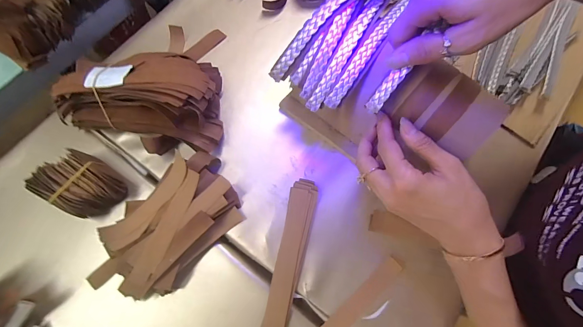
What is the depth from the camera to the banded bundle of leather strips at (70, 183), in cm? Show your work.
Opposite edges: (44, 163), (115, 205)
Physical size parallel to the image plane ≈ 9.0 cm
Size in the image = √((115 - 44)² + (205 - 163)²) = 82 px
Focal length ≈ 300 px
Depth = focal length · physical size / size in the image = 300 · 9.0 / 82 = 32.9 cm
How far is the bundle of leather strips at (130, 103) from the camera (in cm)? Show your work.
Opposite edges: (51, 91), (222, 122)
Physical size parallel to the image plane ≈ 20.2 cm
Size in the image = √((222 - 51)² + (122 - 91)²) = 174 px
Depth = focal length · physical size / size in the image = 300 · 20.2 / 174 = 34.8 cm
